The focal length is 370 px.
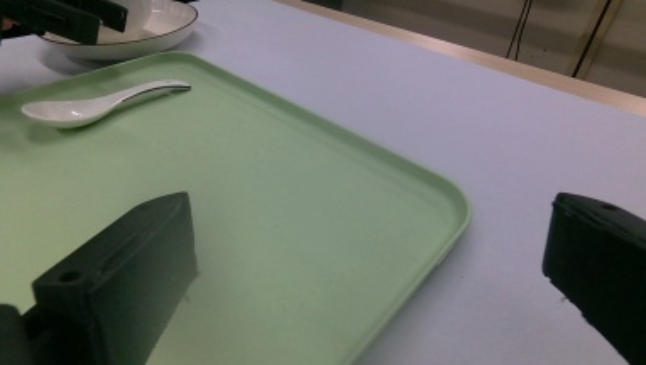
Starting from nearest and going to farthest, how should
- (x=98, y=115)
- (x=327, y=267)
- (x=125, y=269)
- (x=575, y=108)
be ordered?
(x=125, y=269) < (x=327, y=267) < (x=98, y=115) < (x=575, y=108)

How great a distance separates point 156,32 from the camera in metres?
0.48

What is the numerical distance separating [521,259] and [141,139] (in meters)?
0.29

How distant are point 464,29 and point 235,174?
144.1 cm

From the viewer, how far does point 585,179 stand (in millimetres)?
263

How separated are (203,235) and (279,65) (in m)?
0.26

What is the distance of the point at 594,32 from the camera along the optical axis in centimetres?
117.1

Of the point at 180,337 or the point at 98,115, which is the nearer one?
the point at 180,337

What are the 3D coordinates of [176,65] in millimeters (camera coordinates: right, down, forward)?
(-162, -130, 411)

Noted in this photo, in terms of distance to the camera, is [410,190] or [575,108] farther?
[575,108]

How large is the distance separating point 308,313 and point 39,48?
483 millimetres

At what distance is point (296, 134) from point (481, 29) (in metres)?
1.36

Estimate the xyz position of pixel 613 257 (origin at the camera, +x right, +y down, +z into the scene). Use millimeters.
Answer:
(60, 15, 73)

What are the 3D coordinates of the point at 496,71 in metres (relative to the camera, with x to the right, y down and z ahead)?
(0.195, -0.125, 0.405)

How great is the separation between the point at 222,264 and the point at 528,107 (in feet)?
1.02

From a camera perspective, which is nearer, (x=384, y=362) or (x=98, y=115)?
(x=384, y=362)

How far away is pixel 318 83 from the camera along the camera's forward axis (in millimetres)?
382

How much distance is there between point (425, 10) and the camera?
1495mm

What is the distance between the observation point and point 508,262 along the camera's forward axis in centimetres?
20.8

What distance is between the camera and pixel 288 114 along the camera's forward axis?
32.5 cm

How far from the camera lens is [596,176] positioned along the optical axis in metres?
0.27

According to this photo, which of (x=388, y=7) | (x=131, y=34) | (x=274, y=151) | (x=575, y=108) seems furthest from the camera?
(x=388, y=7)

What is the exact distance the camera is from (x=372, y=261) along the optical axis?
0.682ft
